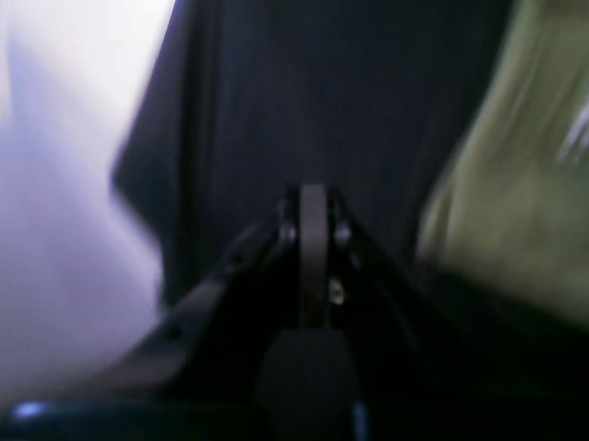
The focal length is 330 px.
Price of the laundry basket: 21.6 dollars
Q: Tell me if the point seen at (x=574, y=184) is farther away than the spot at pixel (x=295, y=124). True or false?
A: False.
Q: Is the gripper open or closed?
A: It looks closed.
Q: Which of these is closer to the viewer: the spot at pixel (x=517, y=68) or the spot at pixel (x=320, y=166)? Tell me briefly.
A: The spot at pixel (x=517, y=68) is closest.
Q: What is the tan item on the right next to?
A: Dark, fabric-like material.
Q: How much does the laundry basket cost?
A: The laundry basket costs 21.6 dollars.
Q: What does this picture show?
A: A blurry, dim close-up of a dark gripper in front of what looks like dark fabric, with a pale surface on the left and a tan, cloth-like item on the right.
